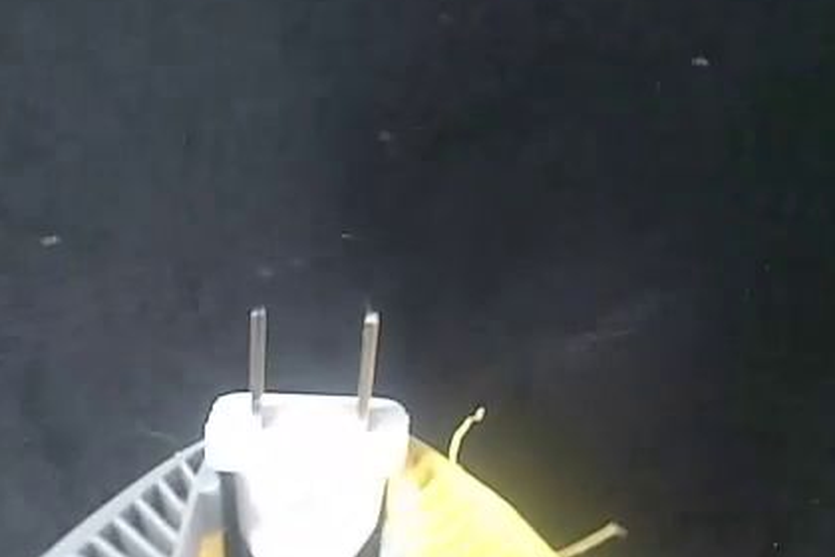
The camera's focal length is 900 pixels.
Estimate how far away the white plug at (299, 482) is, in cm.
12.3
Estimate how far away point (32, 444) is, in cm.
17.0
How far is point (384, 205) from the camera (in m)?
0.15
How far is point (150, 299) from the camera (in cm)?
15.8
